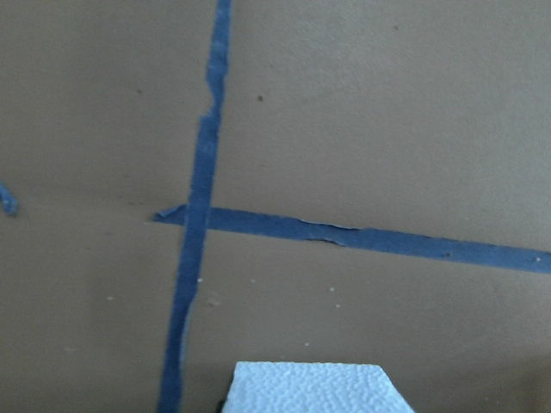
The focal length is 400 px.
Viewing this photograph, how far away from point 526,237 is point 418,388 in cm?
8.9

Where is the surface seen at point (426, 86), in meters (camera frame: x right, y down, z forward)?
(0.075, -0.060, 0.199)

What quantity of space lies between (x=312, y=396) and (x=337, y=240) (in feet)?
0.233

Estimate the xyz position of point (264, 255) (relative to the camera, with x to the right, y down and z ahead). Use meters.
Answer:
(-0.006, 0.024, 0.189)

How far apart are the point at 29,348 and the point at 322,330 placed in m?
0.135

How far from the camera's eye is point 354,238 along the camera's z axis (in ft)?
0.625

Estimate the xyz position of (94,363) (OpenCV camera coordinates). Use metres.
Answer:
(-0.084, 0.073, 0.182)

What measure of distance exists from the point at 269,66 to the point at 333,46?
0.112ft

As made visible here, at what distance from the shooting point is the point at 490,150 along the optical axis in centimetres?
19.7

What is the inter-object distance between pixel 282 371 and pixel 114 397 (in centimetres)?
7.9

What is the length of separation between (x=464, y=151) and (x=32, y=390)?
0.233 meters

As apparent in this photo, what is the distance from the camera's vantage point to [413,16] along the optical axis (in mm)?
203

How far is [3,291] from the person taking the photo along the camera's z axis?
0.185 metres

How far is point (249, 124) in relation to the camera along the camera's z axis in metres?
0.195

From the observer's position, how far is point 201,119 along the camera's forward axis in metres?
0.195

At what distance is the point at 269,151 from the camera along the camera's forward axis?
0.194 meters

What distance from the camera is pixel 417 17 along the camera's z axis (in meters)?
0.203

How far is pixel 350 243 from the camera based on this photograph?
0.624 ft
